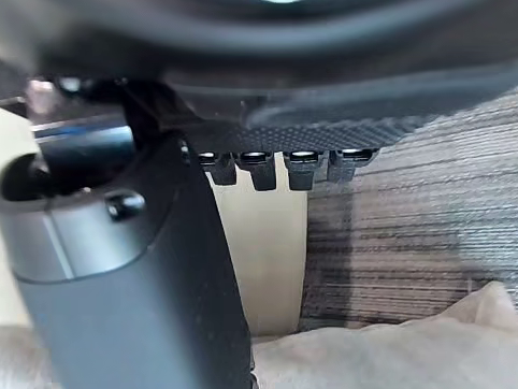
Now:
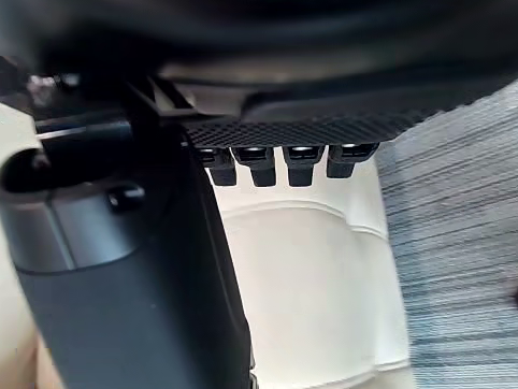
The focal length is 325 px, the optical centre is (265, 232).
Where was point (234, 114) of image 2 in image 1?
on the gripper
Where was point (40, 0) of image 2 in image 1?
on the gripper
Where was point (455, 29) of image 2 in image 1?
on the gripper
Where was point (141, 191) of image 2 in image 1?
on the gripper
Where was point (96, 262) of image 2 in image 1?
on the gripper
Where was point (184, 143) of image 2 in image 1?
on the gripper
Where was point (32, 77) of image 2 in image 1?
on the gripper
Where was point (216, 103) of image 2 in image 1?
on the gripper
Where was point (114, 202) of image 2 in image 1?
on the gripper
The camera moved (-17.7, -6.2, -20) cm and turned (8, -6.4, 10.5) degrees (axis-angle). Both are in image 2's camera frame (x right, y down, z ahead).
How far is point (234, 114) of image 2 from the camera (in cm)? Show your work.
Match in image 1: it moves with the camera, so can't triangulate
Depth by eye: about 6.2 cm
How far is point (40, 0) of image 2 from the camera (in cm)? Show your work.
Match in image 1: it moves with the camera, so can't triangulate
Depth by eye: about 4.0 cm
